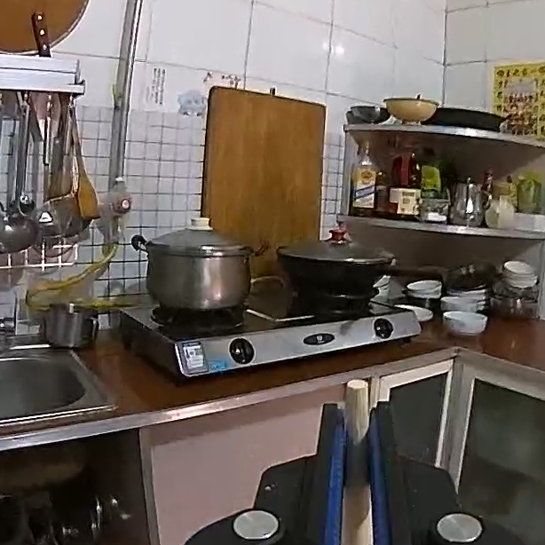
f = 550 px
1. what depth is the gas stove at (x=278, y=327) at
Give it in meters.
Estimated at 1.212 meters.
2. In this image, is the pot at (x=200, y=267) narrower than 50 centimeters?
yes
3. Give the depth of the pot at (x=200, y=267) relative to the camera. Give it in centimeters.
115.2 centimeters, roughly.
